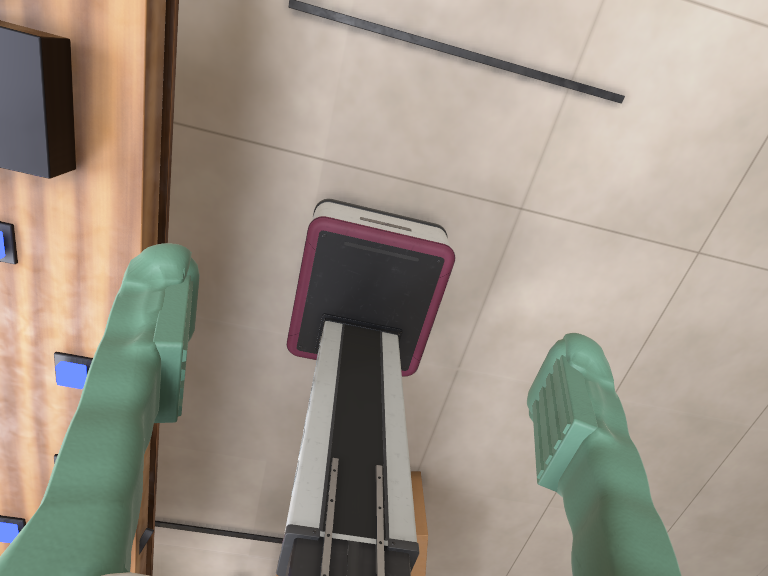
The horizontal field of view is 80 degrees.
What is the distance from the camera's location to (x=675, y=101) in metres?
1.240

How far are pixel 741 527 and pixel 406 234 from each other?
7.045 ft

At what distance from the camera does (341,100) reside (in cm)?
122.0

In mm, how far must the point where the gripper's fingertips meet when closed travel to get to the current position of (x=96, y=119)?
537

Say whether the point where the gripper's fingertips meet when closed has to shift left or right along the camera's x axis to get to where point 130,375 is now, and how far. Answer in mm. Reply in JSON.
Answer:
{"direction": "left", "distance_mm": 43}

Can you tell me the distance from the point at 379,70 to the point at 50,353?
97.0 cm

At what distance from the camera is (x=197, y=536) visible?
1.989 metres

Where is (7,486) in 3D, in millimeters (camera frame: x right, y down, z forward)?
(-632, 333, 767)

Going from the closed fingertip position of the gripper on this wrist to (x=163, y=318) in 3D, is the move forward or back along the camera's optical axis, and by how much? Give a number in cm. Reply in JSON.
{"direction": "back", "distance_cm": 3.8}

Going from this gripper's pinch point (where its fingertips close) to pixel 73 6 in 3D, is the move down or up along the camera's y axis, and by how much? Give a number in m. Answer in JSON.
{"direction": "up", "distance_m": 0.300}

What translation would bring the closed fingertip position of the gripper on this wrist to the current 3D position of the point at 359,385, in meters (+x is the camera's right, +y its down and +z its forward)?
(-0.052, 0.203, 0.878)

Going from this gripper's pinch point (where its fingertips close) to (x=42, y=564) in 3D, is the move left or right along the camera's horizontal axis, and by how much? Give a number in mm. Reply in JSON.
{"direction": "left", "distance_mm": 37}

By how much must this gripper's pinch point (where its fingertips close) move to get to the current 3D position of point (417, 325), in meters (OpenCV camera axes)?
(0.094, 0.090, 1.120)

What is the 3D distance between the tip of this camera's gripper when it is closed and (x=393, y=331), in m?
1.121

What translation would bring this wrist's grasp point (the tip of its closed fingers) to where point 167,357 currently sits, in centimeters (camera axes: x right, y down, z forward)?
(-4.1, 0.1, -4.4)

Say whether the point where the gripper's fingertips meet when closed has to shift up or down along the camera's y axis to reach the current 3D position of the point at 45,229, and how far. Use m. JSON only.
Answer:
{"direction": "up", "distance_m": 0.086}

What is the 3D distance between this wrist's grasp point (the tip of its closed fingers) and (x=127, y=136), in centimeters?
52.0

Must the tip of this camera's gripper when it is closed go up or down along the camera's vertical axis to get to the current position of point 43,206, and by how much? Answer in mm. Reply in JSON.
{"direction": "up", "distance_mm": 112}

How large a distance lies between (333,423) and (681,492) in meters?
1.817

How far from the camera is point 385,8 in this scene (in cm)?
112.8
